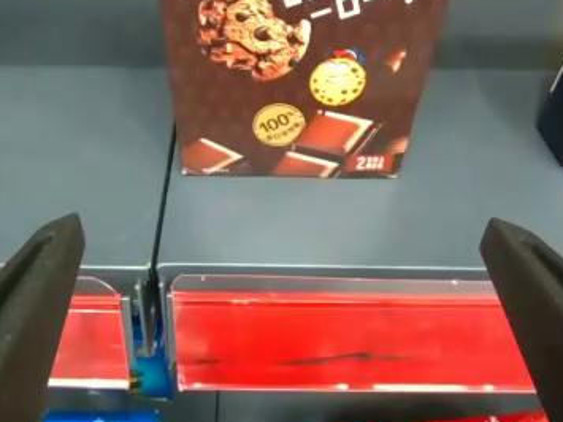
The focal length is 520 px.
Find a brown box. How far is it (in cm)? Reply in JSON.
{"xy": [300, 37], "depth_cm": 17.6}
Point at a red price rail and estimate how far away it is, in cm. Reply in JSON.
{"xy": [324, 335], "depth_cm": 19.6}
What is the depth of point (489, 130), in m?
0.237
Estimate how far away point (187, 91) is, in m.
0.192
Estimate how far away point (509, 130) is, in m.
0.238
